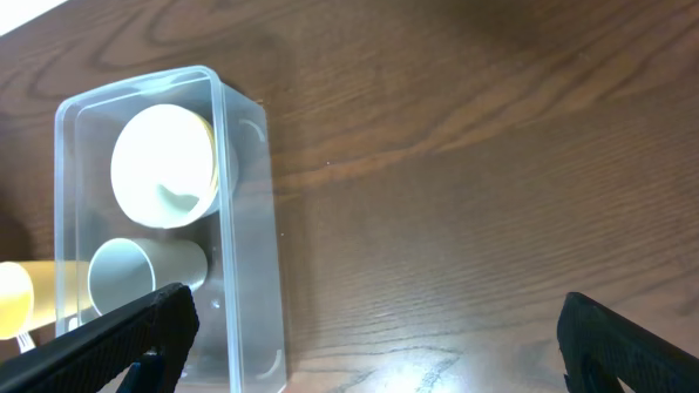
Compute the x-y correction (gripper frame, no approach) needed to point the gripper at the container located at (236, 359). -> left by 10.6 cm, then down by 17.8 cm
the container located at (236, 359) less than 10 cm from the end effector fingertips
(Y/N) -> N
